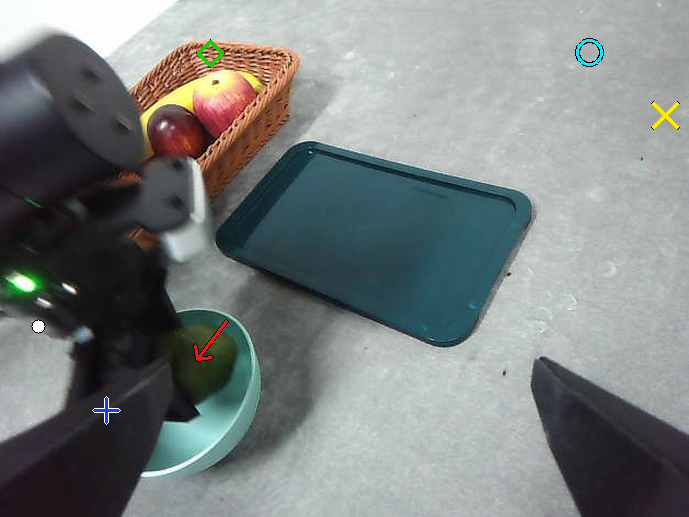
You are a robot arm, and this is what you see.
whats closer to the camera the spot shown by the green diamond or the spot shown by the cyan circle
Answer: spot shown by the cyan circle
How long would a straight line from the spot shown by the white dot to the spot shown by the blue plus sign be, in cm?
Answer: 18.9
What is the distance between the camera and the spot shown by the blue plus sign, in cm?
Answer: 9.6
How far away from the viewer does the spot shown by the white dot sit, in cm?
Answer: 25.1
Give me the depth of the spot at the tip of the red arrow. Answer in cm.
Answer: 33.2
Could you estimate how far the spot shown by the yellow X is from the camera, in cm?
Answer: 45.7
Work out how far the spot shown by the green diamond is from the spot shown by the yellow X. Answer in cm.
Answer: 51.9
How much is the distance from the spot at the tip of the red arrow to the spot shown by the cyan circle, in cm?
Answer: 51.3
